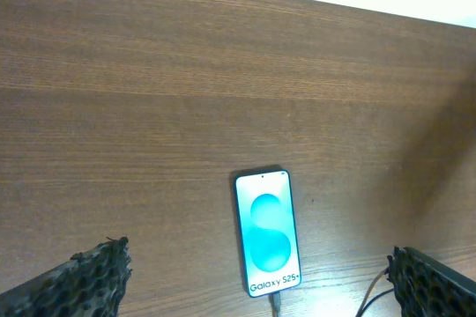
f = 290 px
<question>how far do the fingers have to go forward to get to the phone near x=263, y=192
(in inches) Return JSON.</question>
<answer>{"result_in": 9.6}</answer>
